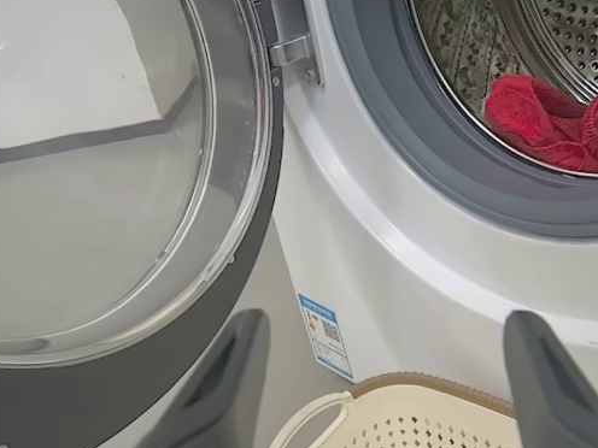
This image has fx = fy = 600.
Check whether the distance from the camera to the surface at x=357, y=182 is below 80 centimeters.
Yes.
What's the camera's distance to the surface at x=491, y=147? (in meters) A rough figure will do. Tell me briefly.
In this image, the depth of the surface at x=491, y=147 is roughly 0.45 meters.
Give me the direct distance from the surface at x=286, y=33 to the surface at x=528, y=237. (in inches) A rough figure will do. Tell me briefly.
Taking depth into account, the surface at x=286, y=33 and the surface at x=528, y=237 are 10 inches apart.
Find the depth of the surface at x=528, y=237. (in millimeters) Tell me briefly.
The depth of the surface at x=528, y=237 is 397 millimeters.
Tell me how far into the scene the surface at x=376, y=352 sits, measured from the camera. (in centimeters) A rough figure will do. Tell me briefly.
From the viewpoint of this photo, the surface at x=376, y=352 is 59 centimeters away.
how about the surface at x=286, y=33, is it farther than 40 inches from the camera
No.
